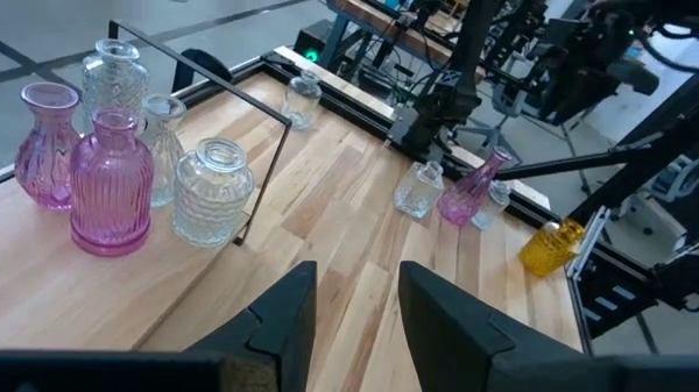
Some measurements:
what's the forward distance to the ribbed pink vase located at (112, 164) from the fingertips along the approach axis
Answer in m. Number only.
0.185
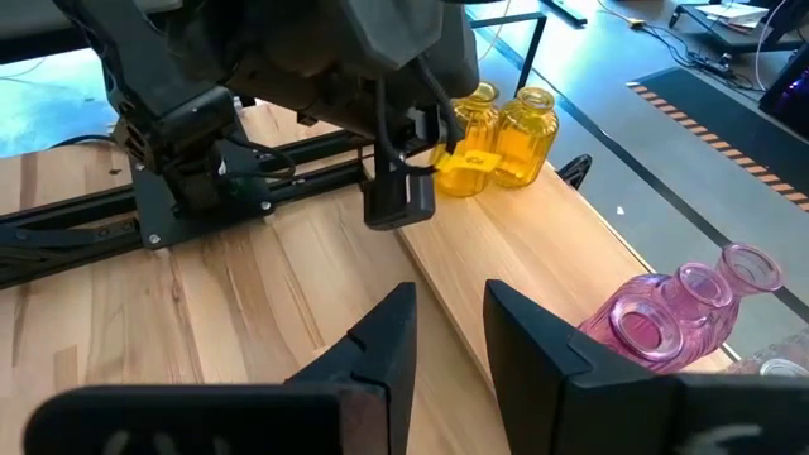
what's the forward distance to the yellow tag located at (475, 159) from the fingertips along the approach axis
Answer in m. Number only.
0.301
